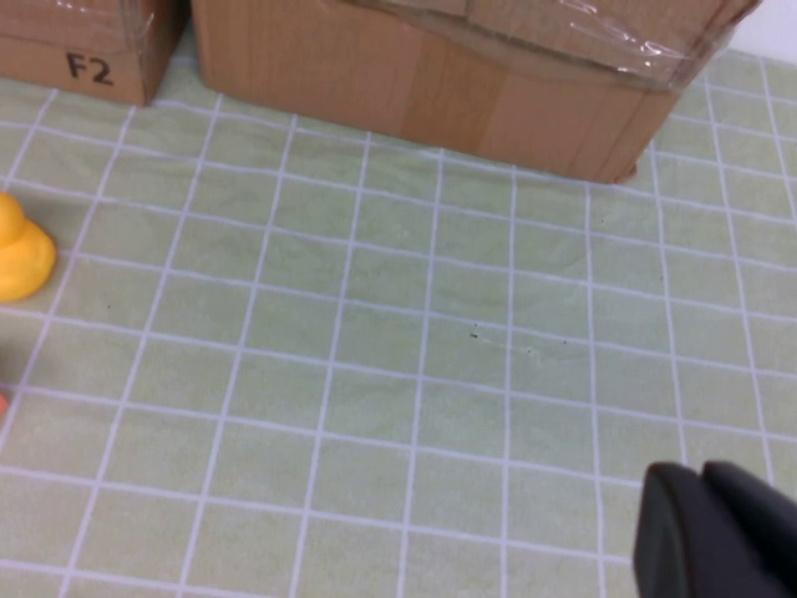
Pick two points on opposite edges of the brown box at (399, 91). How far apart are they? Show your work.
True span ≈ 27.7 cm
Edge pixels: (222, 91), (679, 91)
Apparent span = 679 - 222 = 457 px
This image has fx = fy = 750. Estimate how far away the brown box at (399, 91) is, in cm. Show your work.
Distance = focal length * true span / apparent span = 750 * 27.7 / 457 = 45.5 cm
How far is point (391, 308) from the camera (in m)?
0.433
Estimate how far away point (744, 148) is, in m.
0.549
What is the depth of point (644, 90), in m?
0.432
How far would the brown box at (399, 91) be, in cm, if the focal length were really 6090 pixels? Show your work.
Distance = focal length * true span / apparent span = 6090 * 27.7 / 457 = 369.1 cm
